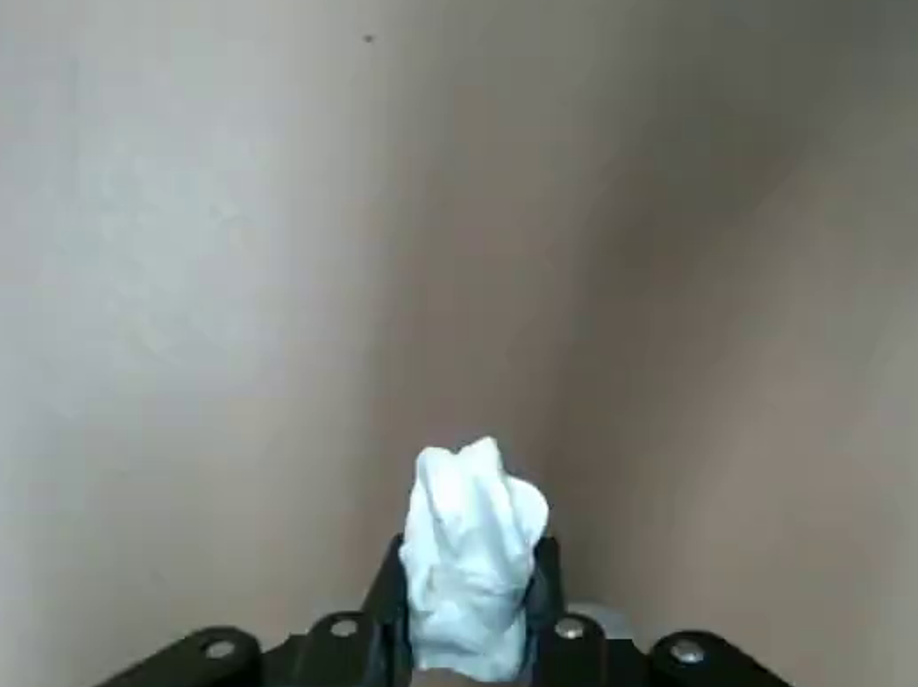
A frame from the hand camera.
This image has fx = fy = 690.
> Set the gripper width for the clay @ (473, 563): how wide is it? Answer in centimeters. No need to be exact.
I'd say 3cm.
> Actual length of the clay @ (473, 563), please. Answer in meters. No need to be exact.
I'd put the clay @ (473, 563) at 0.05m.
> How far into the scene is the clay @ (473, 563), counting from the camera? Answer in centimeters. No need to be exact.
I'd say 14cm.
